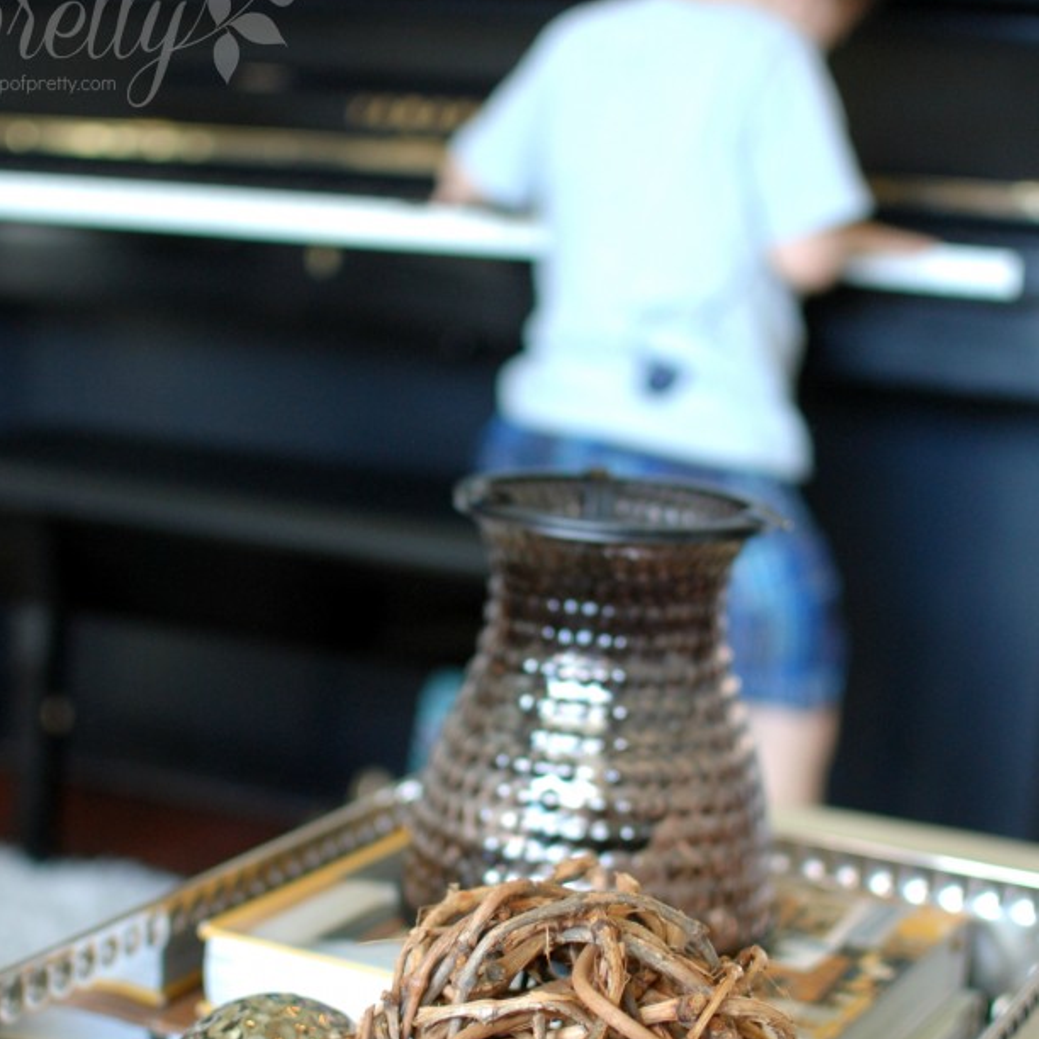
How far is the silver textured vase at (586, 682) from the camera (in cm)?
84.5
